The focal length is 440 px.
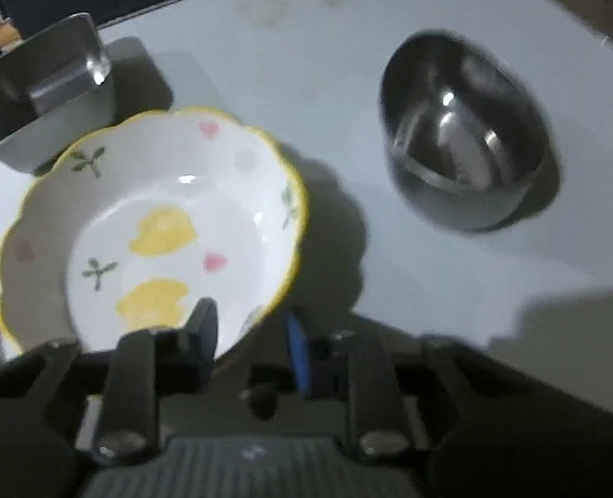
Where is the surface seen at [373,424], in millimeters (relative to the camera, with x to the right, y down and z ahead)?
(11, 27, 65)

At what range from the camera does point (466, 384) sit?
75 mm

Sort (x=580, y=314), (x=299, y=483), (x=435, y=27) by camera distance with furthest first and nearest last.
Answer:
1. (x=435, y=27)
2. (x=580, y=314)
3. (x=299, y=483)

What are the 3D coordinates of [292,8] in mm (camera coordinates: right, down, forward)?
(-8, -209, 348)

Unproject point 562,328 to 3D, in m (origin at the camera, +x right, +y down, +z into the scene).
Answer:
(0.129, 0.041, 0.193)

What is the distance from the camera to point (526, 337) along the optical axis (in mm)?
193

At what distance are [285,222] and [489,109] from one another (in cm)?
14.1

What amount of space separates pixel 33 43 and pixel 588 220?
434 mm

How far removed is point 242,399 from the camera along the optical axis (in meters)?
0.189

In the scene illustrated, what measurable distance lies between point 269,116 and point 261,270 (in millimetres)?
121

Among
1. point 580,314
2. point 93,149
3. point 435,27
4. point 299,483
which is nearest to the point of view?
point 299,483

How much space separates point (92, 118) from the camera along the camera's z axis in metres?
0.261

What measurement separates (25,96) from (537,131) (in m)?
0.390

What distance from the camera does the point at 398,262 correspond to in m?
0.220

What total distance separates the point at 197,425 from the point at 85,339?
0.066 m

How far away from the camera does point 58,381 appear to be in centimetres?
6.9

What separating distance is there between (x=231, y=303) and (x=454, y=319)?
0.106m

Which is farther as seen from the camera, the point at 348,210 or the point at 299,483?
the point at 348,210

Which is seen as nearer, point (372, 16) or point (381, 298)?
point (381, 298)

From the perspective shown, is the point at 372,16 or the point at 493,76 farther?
the point at 372,16

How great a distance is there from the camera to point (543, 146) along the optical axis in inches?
7.68

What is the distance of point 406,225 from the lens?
231 millimetres

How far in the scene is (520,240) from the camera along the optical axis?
220mm
